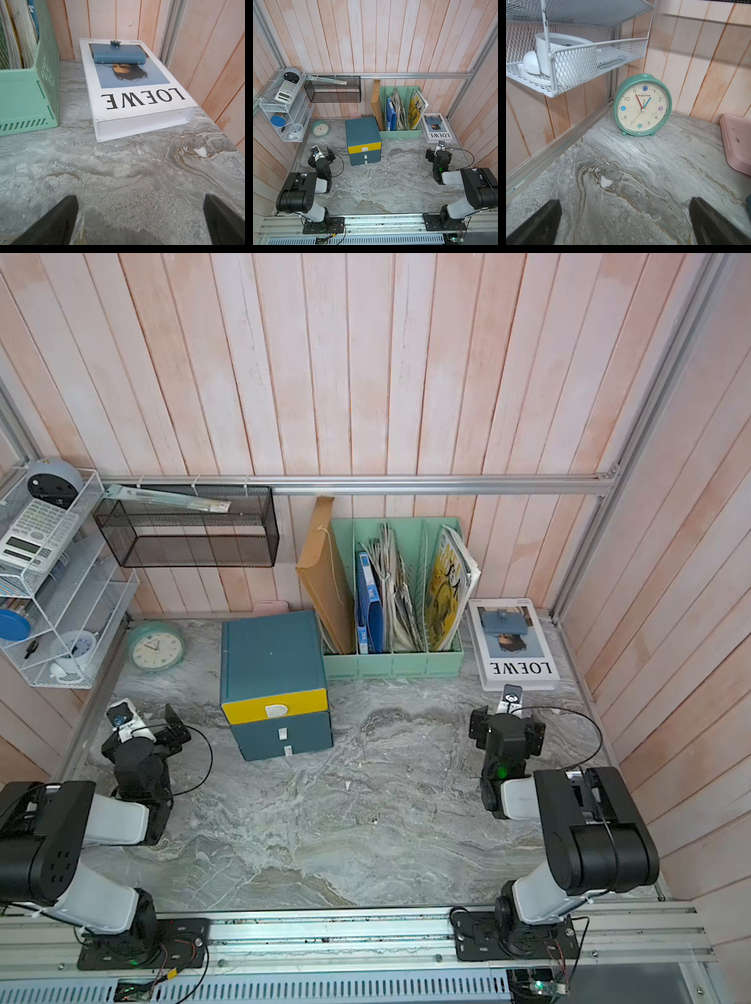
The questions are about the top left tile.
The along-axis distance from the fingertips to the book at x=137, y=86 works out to 7.6 in.
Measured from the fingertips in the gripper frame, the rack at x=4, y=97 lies 6.4 in left, 1.6 in up and 3.8 in forward.
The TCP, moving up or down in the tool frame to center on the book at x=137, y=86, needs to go 1.2 in up.
